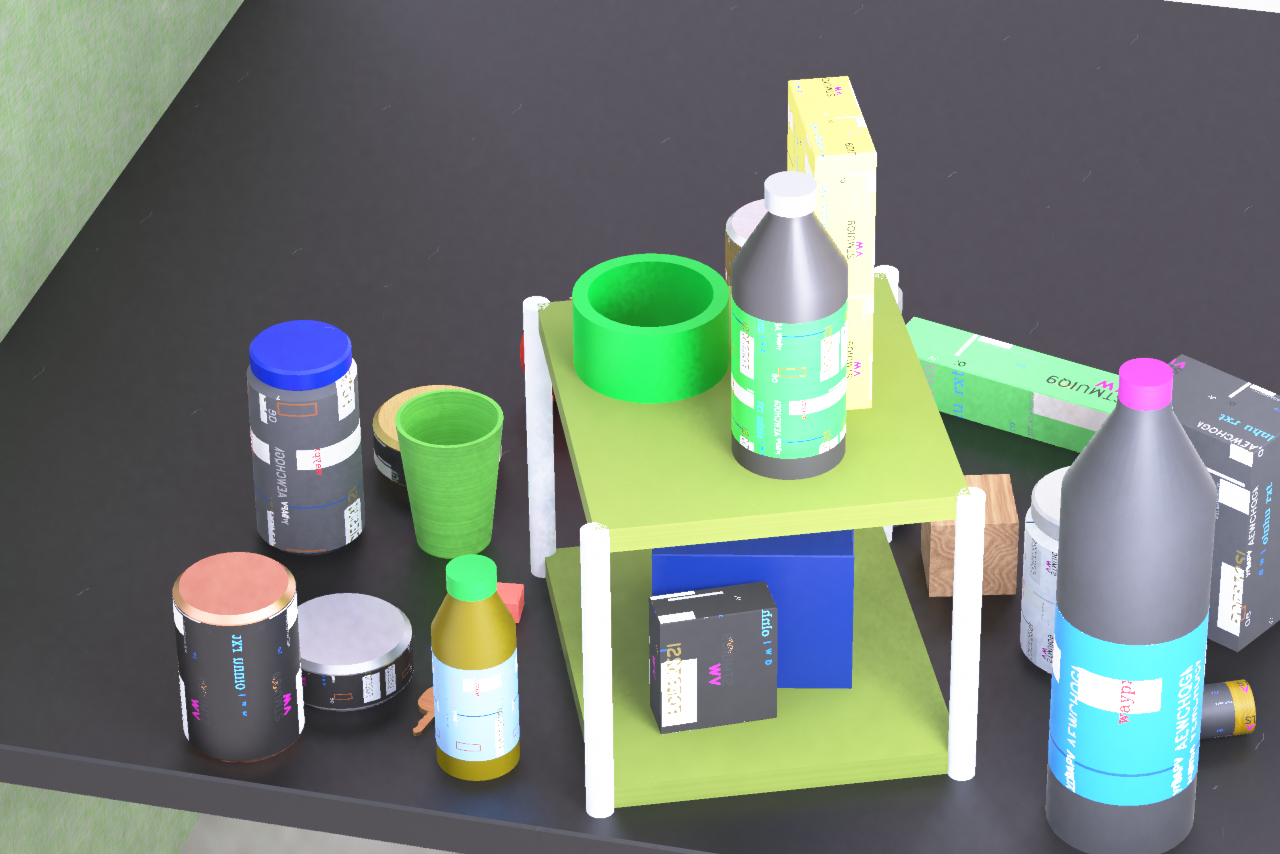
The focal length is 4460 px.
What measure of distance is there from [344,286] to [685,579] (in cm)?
56.7

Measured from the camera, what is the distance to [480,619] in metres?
2.633

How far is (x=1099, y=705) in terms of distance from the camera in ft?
8.405

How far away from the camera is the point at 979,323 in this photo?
311.9 centimetres

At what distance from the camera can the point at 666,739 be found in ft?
8.836

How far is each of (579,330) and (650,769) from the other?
0.266m

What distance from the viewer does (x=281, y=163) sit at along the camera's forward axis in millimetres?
3319

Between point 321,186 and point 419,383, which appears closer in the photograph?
point 419,383

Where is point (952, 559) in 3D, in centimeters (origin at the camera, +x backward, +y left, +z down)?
(-282.7, -19.8, 8.4)

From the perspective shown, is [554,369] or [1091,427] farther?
[1091,427]

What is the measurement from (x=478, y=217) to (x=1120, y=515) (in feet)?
2.868

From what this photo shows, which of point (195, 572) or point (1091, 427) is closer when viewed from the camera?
point (195, 572)

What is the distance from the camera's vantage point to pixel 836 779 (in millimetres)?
2678

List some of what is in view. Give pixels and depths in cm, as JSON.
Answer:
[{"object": "box", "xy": [713, 657], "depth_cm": 267.4}, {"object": "jar", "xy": [305, 437], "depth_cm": 283.2}]

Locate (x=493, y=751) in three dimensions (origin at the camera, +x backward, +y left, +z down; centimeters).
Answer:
(-267.8, 8.8, 19.5)

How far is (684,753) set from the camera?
268.1 centimetres

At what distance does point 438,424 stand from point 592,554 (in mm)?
362

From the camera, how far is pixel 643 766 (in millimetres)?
2671
